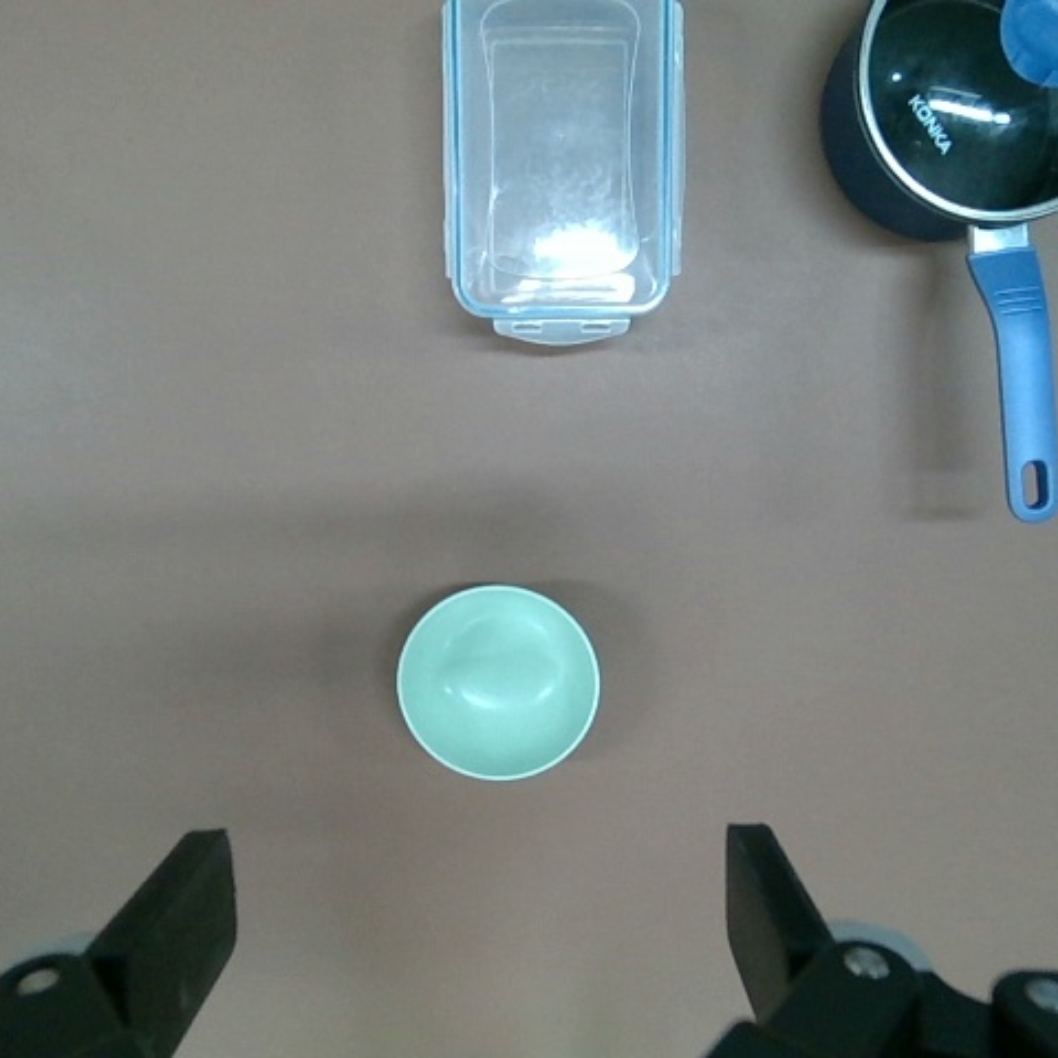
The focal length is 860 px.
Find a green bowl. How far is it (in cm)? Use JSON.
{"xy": [499, 671], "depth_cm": 61.5}
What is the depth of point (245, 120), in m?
0.567
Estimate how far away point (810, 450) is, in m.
0.590
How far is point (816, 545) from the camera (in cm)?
59.9
